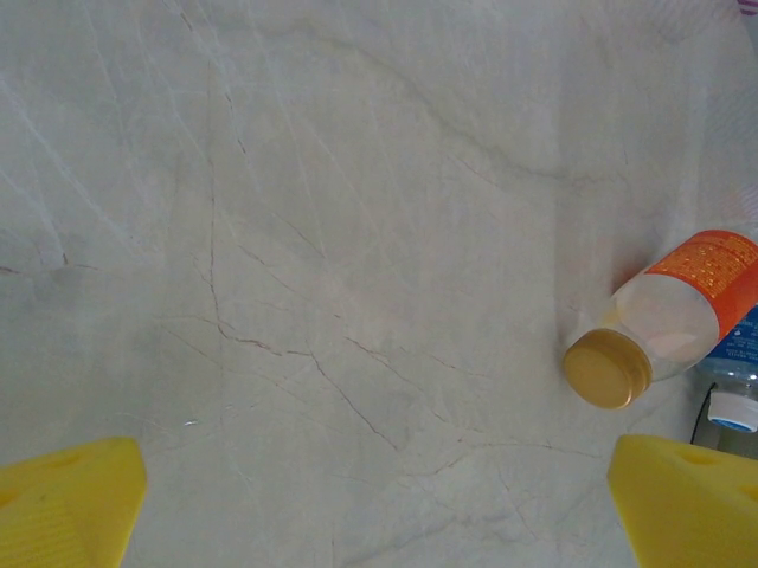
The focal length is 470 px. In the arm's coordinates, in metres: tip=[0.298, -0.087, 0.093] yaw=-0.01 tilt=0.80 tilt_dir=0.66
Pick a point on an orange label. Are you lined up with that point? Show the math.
Orange label: at (717, 260)
Where the gripper would land, going straight down: (231, 396)
Error right in the image ≈ 0.273 m
Error up in the image ≈ 0.050 m
Image right, in the arm's axes = (cos(yaw), sin(yaw)) = (cos(-0.01), sin(-0.01)) = (1.000, -0.010)
Image up, in the arm's axes = (-sin(yaw), cos(yaw)) = (0.010, 1.000)
Move = error right * image right + error up * image up = 0.273 * (1.000, -0.010) + 0.050 * (0.010, 1.000) = (0.274, 0.047) m
New position = tip + move = (0.298, -0.087) + (0.274, 0.047) = (0.572, -0.040) m
Distance to move = sqrt(0.274^2 + 0.047^2) = 0.278 m
Lined up (within 0.02 m)? 0.278 >= 0.02, so no
